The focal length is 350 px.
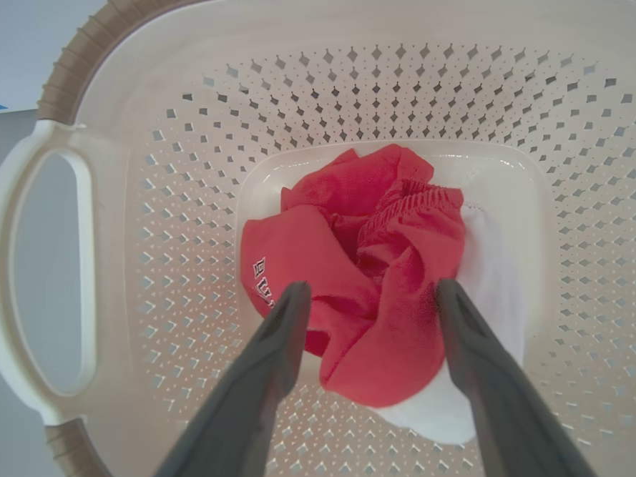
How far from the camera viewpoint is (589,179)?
16.1cm

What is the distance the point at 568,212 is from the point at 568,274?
3.6 cm

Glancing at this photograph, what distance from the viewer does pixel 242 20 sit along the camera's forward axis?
0.151m

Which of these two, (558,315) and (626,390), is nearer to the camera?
(626,390)

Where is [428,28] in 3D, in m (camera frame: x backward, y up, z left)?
(-0.149, 0.095, -0.050)

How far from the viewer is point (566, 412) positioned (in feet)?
0.531

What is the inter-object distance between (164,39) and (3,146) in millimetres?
217

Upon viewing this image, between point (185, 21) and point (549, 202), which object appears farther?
point (549, 202)

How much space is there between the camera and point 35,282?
0.944ft

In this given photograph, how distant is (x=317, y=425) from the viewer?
0.666 ft

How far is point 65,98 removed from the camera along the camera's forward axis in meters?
0.159

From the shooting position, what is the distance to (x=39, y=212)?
0.944 feet

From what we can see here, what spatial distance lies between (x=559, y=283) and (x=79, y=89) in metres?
0.262

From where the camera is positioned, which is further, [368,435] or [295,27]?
[368,435]

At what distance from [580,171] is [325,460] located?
0.204m

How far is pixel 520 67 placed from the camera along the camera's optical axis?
155 millimetres

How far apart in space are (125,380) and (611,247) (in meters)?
0.254

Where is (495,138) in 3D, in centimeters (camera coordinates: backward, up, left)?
(-21.0, 6.5, -11.5)

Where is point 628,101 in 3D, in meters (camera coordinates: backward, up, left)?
(-0.128, 0.060, -0.135)

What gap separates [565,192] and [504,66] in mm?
79

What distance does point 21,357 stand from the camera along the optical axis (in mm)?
153
